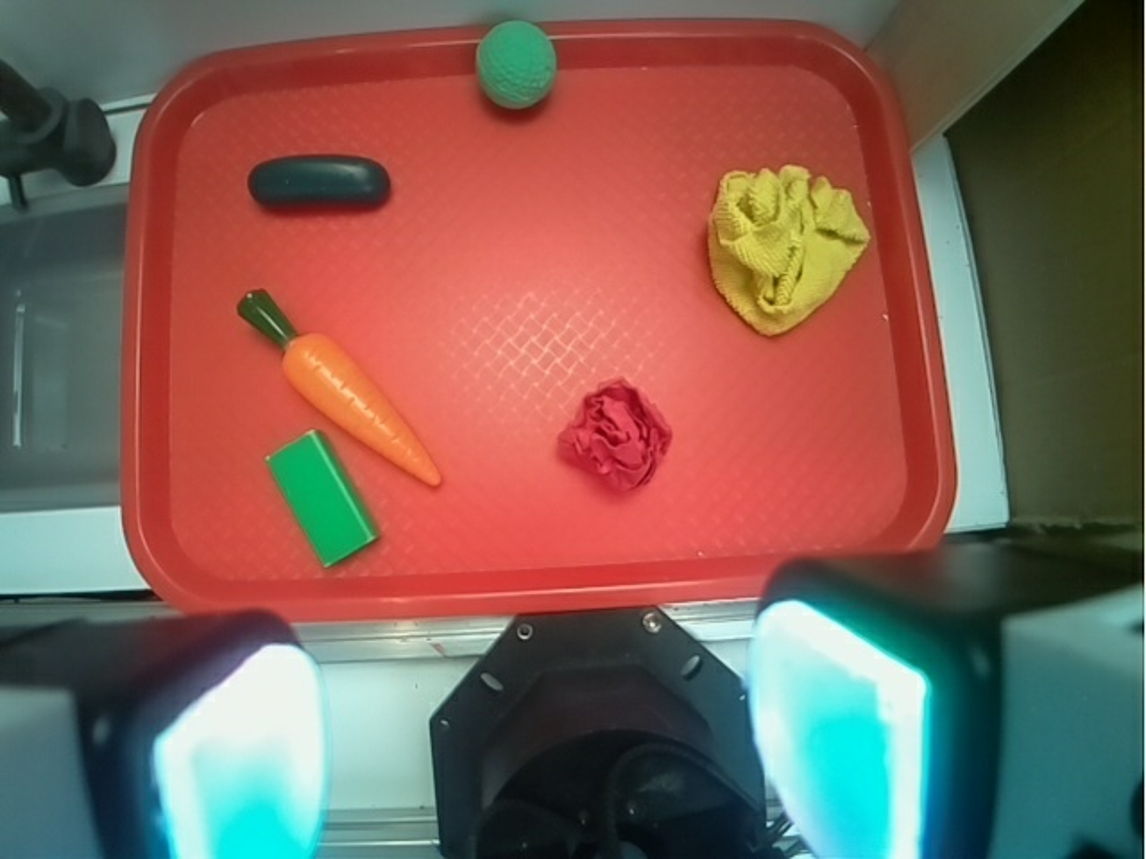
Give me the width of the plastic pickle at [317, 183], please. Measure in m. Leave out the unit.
0.024
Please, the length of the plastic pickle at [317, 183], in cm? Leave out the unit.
7.1
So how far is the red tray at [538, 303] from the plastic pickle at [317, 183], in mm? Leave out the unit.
123
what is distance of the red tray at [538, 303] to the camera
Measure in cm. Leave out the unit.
29.6
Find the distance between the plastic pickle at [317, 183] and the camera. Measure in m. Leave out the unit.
0.285
